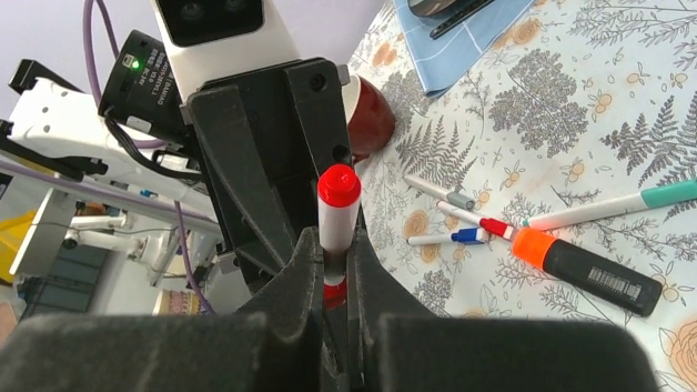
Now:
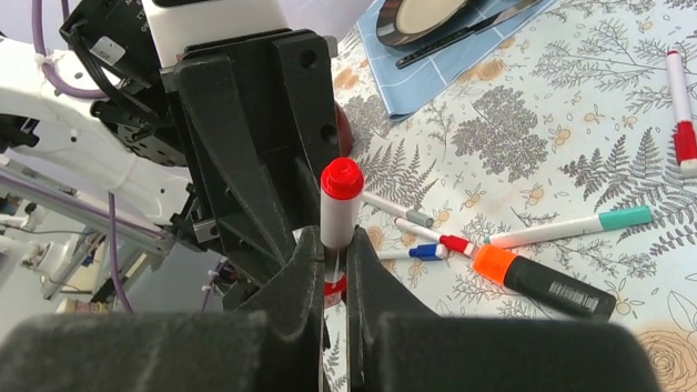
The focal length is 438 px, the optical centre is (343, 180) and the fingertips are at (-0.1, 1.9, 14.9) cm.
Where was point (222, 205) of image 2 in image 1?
[240, 234]
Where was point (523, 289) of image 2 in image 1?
[562, 275]
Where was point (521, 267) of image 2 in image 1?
[559, 252]
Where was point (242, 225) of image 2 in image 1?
[260, 253]
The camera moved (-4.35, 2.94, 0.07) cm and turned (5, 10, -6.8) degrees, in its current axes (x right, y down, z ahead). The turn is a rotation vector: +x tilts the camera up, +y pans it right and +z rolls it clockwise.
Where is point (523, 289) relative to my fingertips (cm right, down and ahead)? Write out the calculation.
In image 1: (562, 275)
Lens distortion: small
With the camera's turn undone = (562, 275) rotated by (-5, -10, 6.8) degrees = (463, 328)
Shift in x = 463 - 523 = -60 px
Pixels from centre = 463 - 343 = 120 px
Depth = (focal length × move right - pixels from centre × move ahead) / shift = (438 × (-4.35) - 120 × 0.07) / (-60) = (-1905.3 - 8.4) / (-60) = -1913.7 / (-60) = 31.9 cm
Right of the camera ≈ 13.3 cm
Down from the camera ≈ 8.0 cm
Offset = (right, down, depth) - fingertips = (13.3, 8.0, 31.9) - (-0.1, 1.9, 14.9) = (13.4, 6.1, 17.0) cm
If I closed now, would that point be between the fingertips? no
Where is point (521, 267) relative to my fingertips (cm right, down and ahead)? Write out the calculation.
In image 1: (559, 252)
Lens distortion: small
With the camera's turn undone = (559, 252) rotated by (-5, -10, 6.8) degrees = (463, 306)
Shift in x = 463 - 521 = -58 px
Pixels from centre = 463 - 343 = 120 px
Depth = (focal length × move right - pixels from centre × move ahead) / shift = (438 × (-4.35) - 120 × 0.07) / (-58) = (-1905.3 - 8.4) / (-58) = -1913.7 / (-58) = 33.0 cm
Right of the camera = (x - centre x) × depth / focal length = (521 - 343) × 33.0 / 438 = 13.4 cm
Down from the camera = (y - centre y) × depth / focal length = (267 - 180) × 33.0 / 438 = 6.6 cm
Offset = (right, down, depth) - fingertips = (13.4, 6.6, 33.0) - (-0.1, 1.9, 14.9) = (13.5, 4.7, 18.1) cm
If I closed now, would that point be between the fingertips? no
